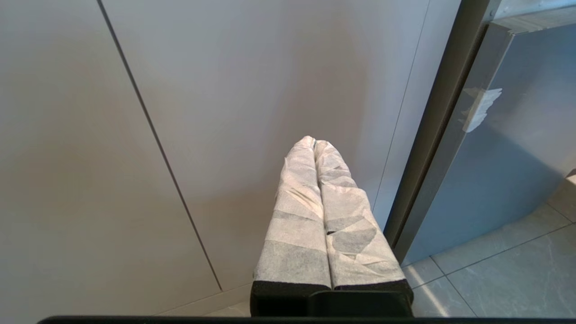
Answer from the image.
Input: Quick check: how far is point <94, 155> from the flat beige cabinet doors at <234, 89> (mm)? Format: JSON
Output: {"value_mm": 226}
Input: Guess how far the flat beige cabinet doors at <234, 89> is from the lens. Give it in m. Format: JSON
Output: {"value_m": 0.436}
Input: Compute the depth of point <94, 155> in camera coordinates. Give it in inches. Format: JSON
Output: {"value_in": 16.9}
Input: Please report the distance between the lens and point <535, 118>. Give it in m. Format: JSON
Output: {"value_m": 0.640}
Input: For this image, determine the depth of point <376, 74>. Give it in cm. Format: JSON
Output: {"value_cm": 51.4}
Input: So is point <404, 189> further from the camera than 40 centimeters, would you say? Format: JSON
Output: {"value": true}
